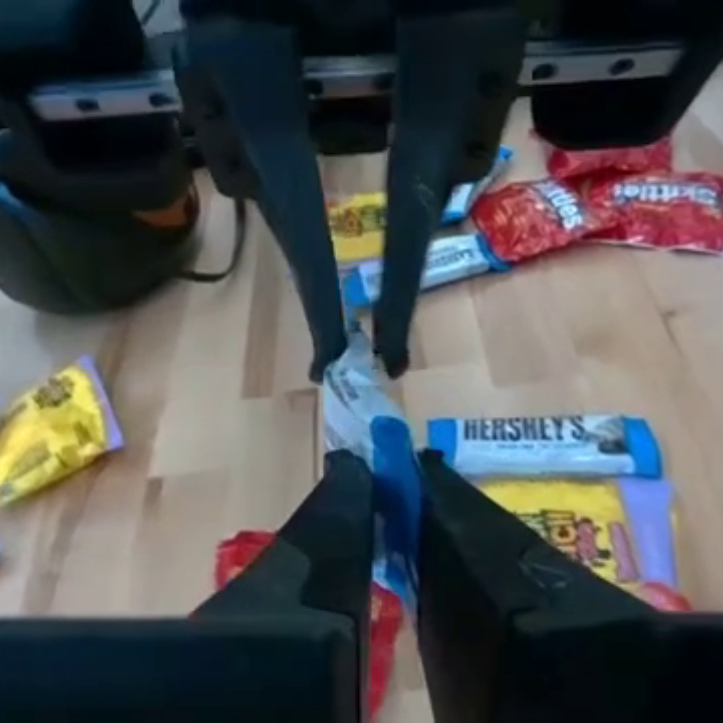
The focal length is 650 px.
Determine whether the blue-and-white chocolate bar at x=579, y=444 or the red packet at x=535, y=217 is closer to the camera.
blue-and-white chocolate bar
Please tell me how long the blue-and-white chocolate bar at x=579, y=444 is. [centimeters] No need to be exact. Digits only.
9
